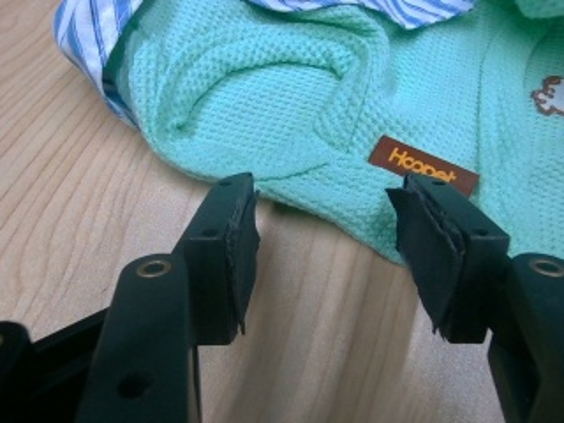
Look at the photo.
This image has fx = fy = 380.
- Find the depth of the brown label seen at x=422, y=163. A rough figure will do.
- roughly 10 cm
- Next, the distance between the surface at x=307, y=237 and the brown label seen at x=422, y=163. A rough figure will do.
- roughly 4 cm
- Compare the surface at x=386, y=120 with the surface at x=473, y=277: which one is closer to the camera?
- the surface at x=473, y=277
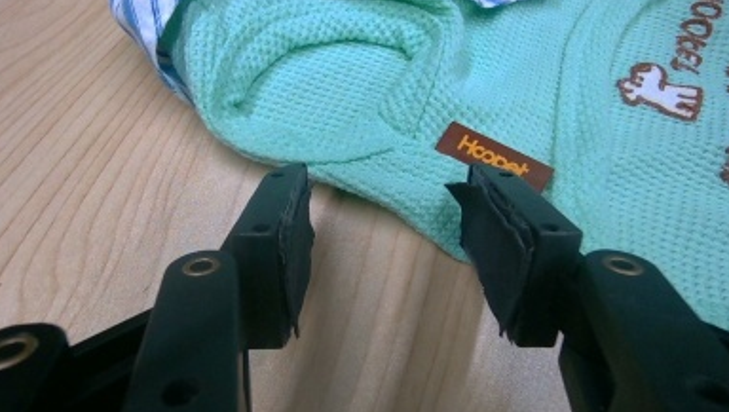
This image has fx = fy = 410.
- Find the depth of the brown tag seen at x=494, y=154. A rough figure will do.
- roughly 10 cm
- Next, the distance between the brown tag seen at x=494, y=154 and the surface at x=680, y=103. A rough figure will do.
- roughly 7 cm
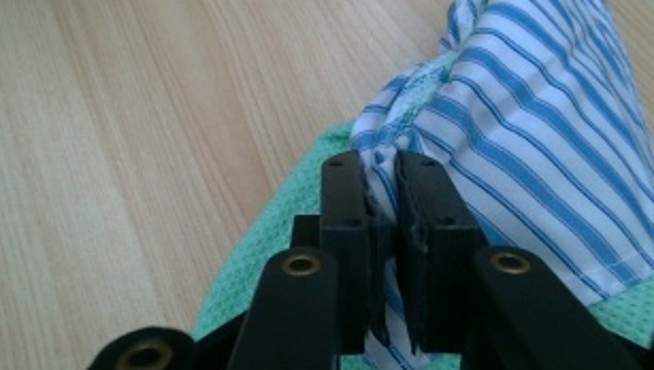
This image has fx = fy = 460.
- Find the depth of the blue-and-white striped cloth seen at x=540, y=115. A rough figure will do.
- roughly 12 cm
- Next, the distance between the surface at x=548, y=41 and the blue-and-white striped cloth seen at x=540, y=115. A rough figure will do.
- roughly 2 cm
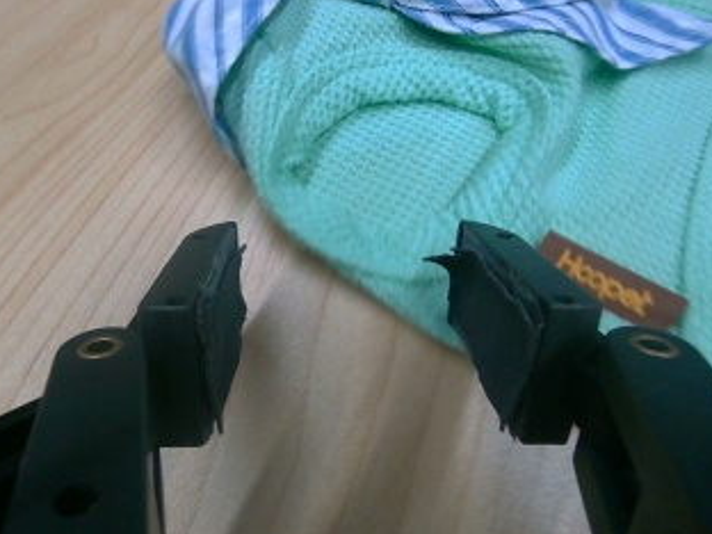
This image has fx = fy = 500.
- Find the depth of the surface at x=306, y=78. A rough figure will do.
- roughly 13 cm
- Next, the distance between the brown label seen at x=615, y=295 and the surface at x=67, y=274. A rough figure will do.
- roughly 13 cm
